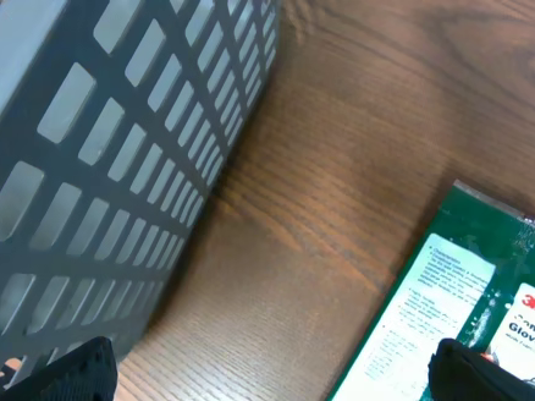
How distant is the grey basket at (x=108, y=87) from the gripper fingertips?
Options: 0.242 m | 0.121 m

0.121 m

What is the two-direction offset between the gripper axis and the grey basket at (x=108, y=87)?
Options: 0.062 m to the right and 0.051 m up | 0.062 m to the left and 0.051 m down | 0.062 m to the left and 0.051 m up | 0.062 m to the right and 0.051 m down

0.062 m to the left and 0.051 m up

